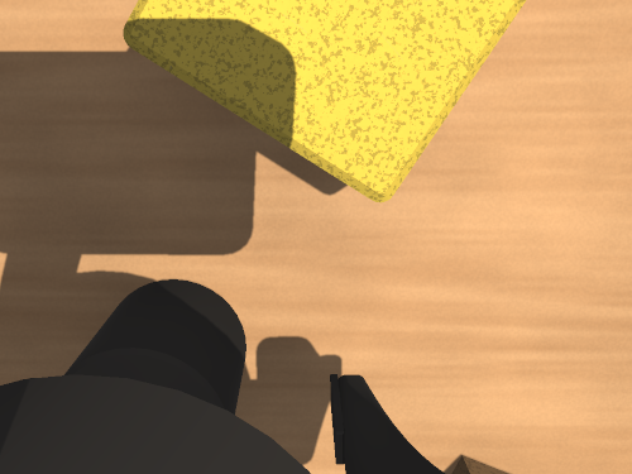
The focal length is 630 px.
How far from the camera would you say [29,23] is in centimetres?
14.3

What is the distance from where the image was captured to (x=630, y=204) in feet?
0.517

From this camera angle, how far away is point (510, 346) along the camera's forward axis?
0.166m

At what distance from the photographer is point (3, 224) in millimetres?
155

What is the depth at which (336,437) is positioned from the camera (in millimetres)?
122

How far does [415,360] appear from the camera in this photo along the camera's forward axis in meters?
0.167

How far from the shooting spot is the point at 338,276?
0.526 feet

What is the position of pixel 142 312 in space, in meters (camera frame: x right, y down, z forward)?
(-0.038, 0.017, 0.137)

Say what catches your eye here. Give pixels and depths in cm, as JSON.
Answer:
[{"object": "sponge", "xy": [339, 28], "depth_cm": 11.0}]

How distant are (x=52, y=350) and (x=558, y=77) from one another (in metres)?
0.143

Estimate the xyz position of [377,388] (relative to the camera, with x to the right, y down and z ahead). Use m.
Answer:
(0.016, 0.040, 0.169)

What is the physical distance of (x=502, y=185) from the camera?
156mm
